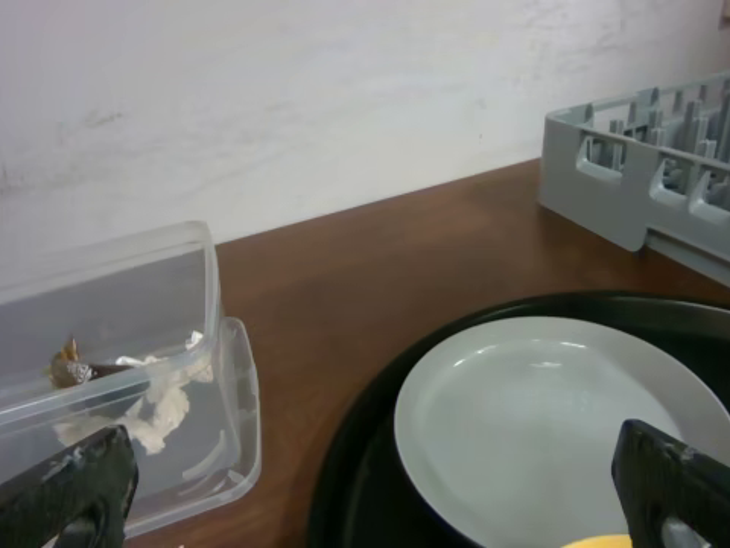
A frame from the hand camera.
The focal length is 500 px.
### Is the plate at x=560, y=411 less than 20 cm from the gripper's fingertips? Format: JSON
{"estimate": false}

